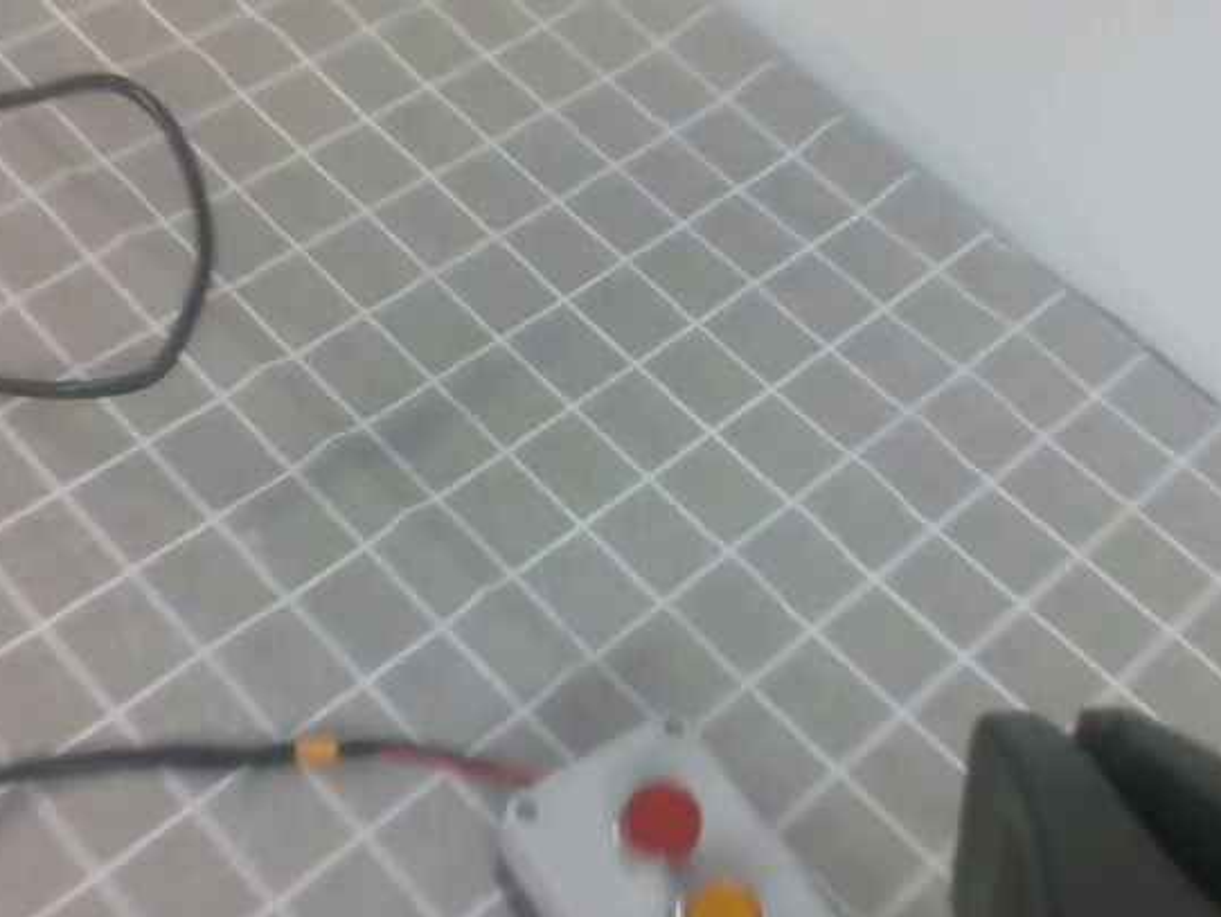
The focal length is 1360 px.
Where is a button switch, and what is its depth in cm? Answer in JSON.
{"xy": [658, 828], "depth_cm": 41.7}
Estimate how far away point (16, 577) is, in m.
0.538
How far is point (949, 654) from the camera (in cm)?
55.6
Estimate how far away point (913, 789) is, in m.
0.524
